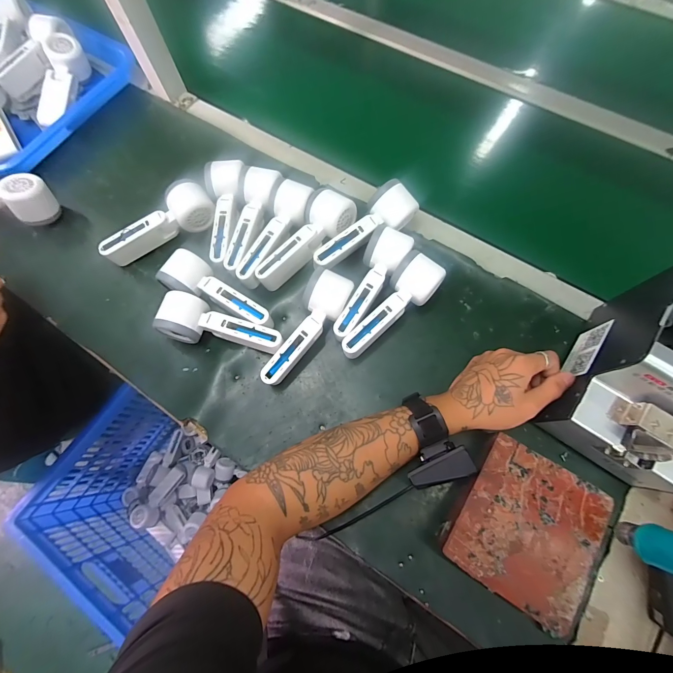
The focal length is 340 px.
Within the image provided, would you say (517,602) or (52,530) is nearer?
(517,602)

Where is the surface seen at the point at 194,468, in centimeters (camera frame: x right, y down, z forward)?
(-40.7, 37.7, 96.9)

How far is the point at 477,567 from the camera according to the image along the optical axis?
1.123 ft

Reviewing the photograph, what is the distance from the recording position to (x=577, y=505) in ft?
1.167

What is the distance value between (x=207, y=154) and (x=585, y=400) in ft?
2.113

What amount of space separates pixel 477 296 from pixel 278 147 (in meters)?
0.406

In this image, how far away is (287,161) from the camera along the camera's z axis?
1.838 feet

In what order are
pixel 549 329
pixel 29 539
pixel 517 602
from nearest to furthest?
pixel 517 602, pixel 549 329, pixel 29 539

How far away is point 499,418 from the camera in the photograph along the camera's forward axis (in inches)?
14.35

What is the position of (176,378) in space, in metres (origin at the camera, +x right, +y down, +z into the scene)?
(-0.214, 0.056, 0.454)

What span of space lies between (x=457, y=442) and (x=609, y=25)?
2.971 ft

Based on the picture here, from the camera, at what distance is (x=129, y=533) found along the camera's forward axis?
0.891 metres

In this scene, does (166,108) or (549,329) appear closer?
(549,329)

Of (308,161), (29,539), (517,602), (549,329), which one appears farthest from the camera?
(29,539)

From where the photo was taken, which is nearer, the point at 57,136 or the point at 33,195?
the point at 33,195

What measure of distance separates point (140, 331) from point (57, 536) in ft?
1.935

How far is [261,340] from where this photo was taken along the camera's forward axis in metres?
0.419

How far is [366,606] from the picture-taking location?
19.25 inches

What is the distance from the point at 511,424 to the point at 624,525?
0.137m

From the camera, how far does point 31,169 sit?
54.1 centimetres

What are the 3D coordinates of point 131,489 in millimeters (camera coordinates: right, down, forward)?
(-609, 453, 1007)

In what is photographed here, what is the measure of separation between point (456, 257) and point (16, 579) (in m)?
1.459

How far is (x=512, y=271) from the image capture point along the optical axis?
1.571 feet
